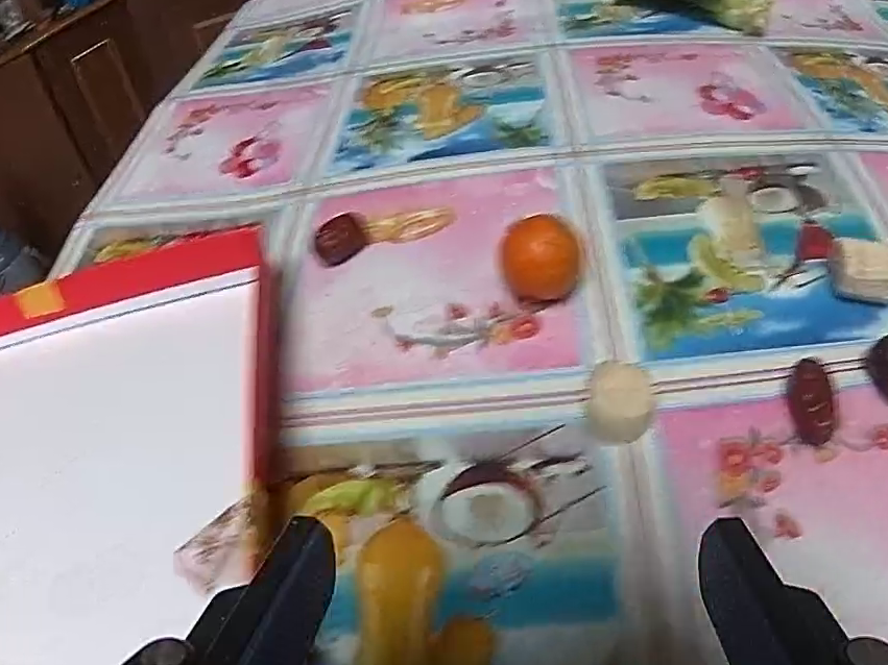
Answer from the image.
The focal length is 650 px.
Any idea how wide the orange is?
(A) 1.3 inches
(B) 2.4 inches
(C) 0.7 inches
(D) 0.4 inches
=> (A)
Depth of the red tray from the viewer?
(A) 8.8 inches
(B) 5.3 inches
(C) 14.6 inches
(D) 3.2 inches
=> (A)
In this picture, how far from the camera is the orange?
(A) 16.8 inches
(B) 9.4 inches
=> (B)
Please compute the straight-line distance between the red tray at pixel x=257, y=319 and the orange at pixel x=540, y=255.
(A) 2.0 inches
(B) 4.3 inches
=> (B)
